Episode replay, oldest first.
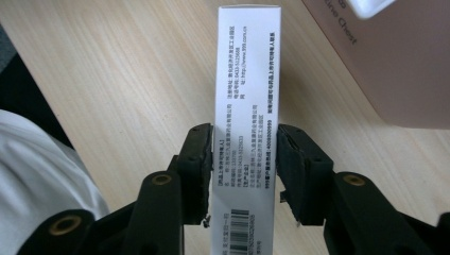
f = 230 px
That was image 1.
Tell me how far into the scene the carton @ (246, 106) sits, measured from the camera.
97 mm.
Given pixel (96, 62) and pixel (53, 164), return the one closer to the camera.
Pixel (96, 62).
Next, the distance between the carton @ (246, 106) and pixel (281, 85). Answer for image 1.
105 mm.
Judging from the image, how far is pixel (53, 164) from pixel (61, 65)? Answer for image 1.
122 mm.
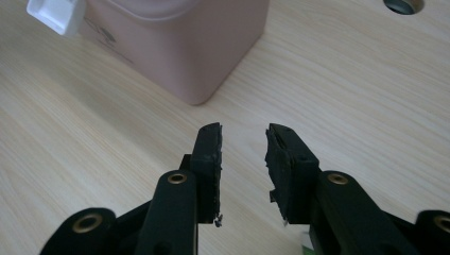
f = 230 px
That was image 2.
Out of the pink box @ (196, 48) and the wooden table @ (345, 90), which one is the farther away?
The wooden table.
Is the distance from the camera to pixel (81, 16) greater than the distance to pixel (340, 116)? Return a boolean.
False
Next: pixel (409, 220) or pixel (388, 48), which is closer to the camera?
Pixel (409, 220).
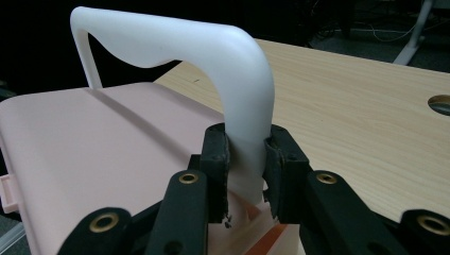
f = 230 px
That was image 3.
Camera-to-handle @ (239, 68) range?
77 mm.
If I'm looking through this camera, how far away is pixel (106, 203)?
99 mm.
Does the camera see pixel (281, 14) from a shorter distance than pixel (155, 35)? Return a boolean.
False
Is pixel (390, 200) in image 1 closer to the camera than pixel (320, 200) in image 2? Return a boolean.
False
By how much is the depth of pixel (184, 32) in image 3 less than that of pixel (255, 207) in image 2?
130 mm.
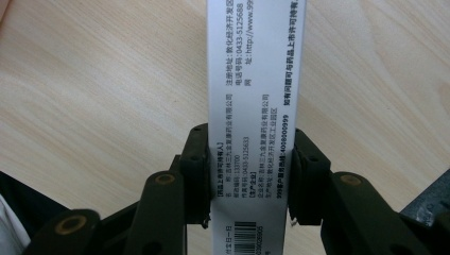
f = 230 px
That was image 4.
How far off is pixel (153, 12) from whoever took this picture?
151 mm.
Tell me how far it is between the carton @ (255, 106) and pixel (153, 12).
115 mm.
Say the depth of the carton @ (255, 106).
79 mm.
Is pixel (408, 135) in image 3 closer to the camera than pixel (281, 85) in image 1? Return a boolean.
False
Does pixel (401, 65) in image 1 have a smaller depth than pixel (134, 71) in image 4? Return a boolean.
True
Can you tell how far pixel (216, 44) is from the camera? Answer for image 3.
77 mm.
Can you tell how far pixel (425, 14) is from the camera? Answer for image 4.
150 mm.
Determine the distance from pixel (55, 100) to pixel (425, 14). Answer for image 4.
261 mm.
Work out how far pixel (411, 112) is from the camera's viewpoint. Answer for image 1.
147 mm.
